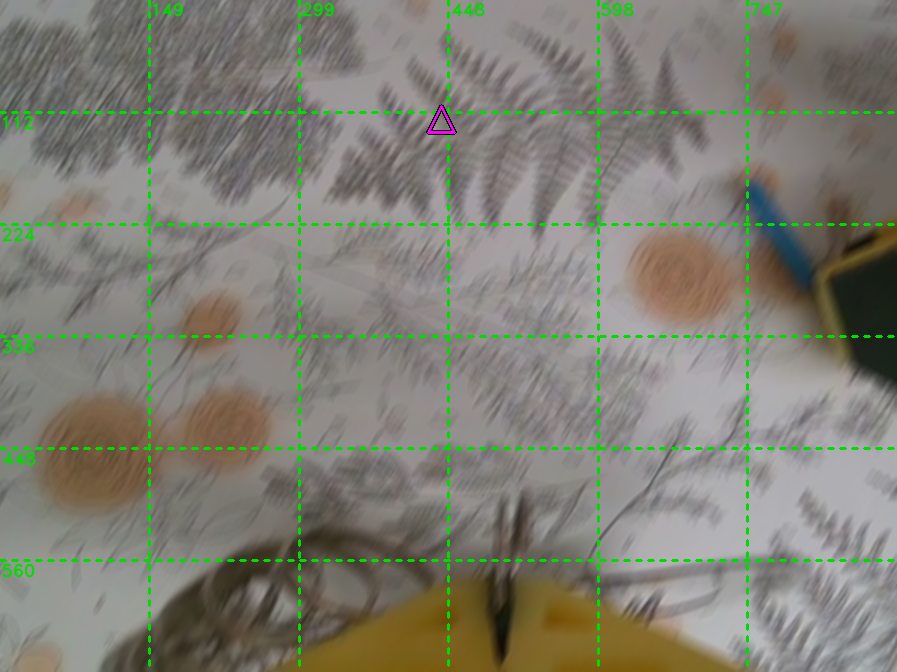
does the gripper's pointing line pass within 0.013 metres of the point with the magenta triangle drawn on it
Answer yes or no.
No
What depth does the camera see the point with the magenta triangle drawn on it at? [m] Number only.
0.309
